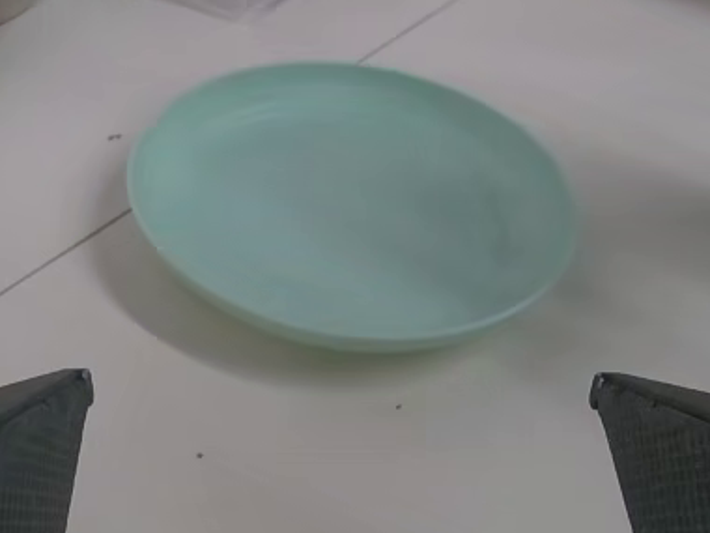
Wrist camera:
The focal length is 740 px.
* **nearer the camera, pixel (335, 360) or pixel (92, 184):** Pixel (335, 360)
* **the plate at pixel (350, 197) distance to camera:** 34.5 cm
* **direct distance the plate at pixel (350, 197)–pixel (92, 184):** 11.8 cm
